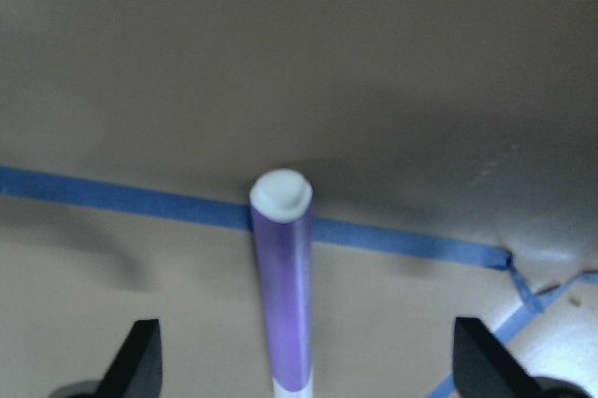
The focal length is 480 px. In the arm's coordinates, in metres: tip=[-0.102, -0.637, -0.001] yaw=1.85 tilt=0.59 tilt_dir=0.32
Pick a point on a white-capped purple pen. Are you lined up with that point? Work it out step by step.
White-capped purple pen: pixel (282, 195)
Spot straight below the gripper: (308, 316)
Gap right in the image ≈ -0.009 m
Gap up in the image ≈ 0.058 m
Image right, in the arm's axes = (cos(yaw), sin(yaw)) = (cos(1.85), sin(1.85)) = (-0.276, 0.961)
Image up, in the arm's axes = (-sin(yaw), cos(yaw)) = (-0.961, -0.276)
Move = gap right × image right + gap up × image up = -0.009 × (-0.276, 0.961) + 0.058 × (-0.961, -0.276) = (-0.053, -0.025) m
New position = tip + move = (-0.102, -0.637) + (-0.053, -0.025) = (-0.155, -0.662) m
Distance to move = √((-0.053)² + (-0.025)²) = 0.059 m
Lined up (within 0.02 m)? 0.059 ≥ 0.02, so no
